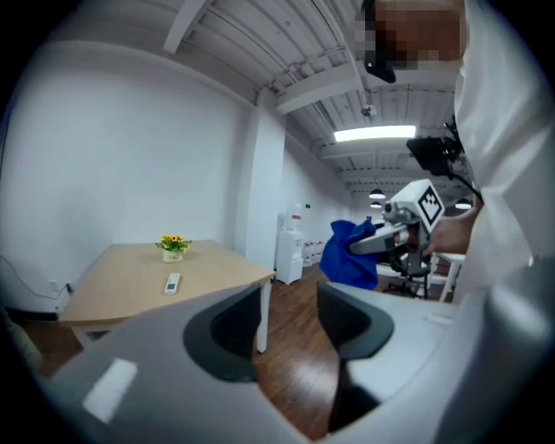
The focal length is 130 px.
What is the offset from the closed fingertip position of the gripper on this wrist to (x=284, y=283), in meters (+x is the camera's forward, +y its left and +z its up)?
(1.770, -0.067, -0.913)

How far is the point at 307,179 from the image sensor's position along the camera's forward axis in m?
2.704

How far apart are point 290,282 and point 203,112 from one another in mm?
2463

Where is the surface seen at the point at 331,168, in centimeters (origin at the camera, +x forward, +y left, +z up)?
(369.5, -160.8, 157.4)

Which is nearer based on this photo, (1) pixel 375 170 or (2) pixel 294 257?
(2) pixel 294 257

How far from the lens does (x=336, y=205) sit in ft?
13.452

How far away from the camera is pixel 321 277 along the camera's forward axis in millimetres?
2135

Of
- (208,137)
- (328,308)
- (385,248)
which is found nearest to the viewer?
(328,308)

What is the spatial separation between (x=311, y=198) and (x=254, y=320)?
9.779 feet

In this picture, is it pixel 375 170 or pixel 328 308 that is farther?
pixel 375 170

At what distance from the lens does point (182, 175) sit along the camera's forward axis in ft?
3.456

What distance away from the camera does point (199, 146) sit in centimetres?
112.5

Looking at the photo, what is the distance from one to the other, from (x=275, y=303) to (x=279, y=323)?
11.69 inches

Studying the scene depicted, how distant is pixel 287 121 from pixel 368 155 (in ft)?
8.004

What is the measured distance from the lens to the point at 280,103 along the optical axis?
4.702ft

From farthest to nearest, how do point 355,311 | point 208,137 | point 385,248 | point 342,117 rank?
point 342,117 > point 208,137 > point 385,248 > point 355,311

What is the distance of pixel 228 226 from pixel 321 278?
1.740 meters

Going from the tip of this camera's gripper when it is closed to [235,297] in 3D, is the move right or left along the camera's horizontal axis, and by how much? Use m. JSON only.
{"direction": "left", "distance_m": 0.038}

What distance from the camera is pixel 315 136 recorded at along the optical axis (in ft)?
8.425

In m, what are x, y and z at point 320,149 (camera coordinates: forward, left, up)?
(2.938, -1.024, 1.750)

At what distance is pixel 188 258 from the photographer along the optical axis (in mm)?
749

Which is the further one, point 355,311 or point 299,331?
point 299,331

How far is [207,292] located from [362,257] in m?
0.549

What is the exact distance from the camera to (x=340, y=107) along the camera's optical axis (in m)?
1.604

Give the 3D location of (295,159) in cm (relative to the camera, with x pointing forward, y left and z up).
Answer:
(234.4, -30.7, 114.2)

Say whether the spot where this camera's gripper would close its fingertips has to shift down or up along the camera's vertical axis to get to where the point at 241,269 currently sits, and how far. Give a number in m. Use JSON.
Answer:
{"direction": "down", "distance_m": 0.234}

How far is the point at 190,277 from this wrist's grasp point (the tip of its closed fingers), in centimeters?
65.4
